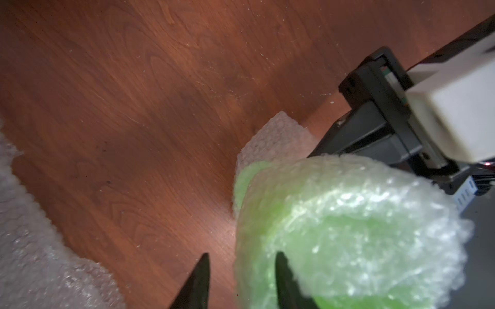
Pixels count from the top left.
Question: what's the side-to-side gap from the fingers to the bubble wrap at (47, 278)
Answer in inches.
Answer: Left 8.2 in.

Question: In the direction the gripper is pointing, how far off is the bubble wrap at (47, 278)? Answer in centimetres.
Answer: Around 4.7 cm.

